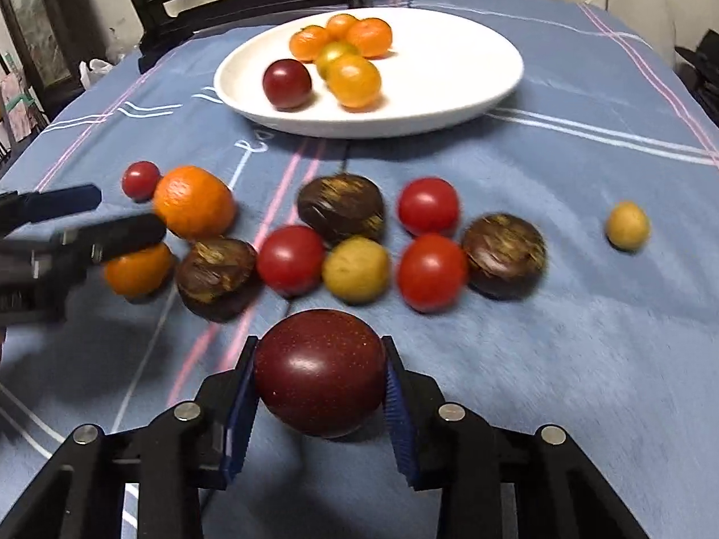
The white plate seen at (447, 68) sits 26.0 centimetres from the camera.
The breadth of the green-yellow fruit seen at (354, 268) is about 2.8 centimetres.
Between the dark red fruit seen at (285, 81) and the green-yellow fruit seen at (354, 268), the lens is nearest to the green-yellow fruit.
